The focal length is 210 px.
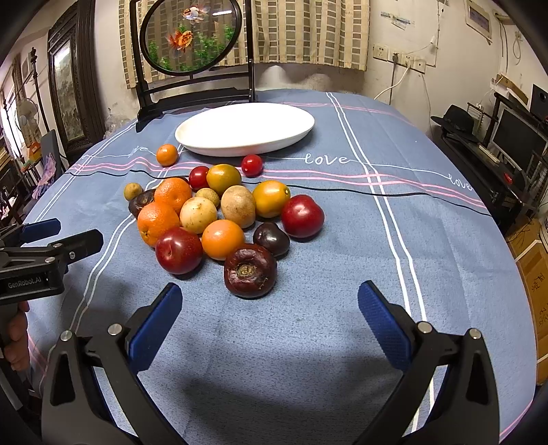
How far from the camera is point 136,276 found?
0.548 feet

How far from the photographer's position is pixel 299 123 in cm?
37.1

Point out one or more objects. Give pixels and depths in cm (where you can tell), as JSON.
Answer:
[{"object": "round goldfish panel", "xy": [191, 37]}, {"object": "empty white oval plate", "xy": [245, 144], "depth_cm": 26.6}]

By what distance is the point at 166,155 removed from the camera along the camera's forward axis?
29.6 centimetres

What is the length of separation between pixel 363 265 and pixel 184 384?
6.87 inches

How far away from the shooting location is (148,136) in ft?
1.396

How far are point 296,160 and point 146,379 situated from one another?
314 millimetres

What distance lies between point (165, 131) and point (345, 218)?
1.464 ft

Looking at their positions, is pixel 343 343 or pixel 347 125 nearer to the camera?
pixel 343 343

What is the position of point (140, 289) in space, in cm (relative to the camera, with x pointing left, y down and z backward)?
(11.9, 5.9, -15.8)

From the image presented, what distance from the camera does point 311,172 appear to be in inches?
10.67

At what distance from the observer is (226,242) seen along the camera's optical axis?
16.5 cm

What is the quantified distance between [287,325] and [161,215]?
0.473 ft

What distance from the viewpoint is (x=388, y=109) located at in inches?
19.71

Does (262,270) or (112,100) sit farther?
(112,100)

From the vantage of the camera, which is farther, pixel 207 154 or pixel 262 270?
pixel 207 154

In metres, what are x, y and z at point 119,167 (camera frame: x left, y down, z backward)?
(0.301, -0.112, -0.329)

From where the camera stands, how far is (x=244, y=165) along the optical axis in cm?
26.7
